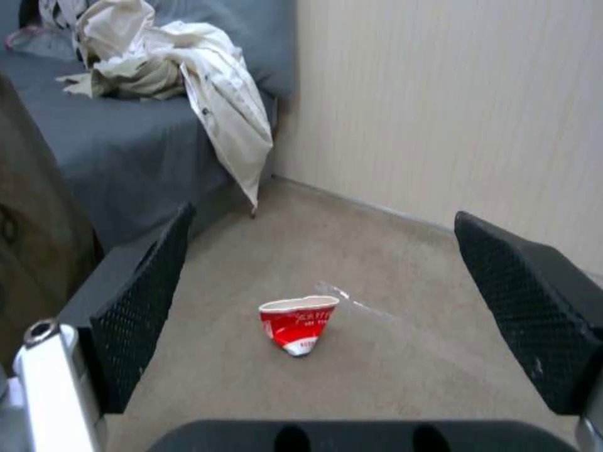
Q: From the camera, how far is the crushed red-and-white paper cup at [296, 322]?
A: About 0.607 m.
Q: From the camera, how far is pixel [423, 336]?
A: About 0.674 m.
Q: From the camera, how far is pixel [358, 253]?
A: About 0.897 m.
